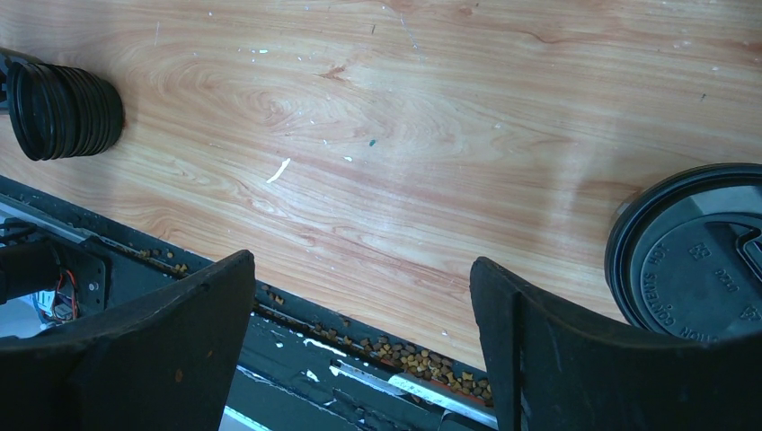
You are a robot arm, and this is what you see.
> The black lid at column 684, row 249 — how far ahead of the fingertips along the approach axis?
1.0 centimeters
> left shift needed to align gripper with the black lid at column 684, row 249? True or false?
false
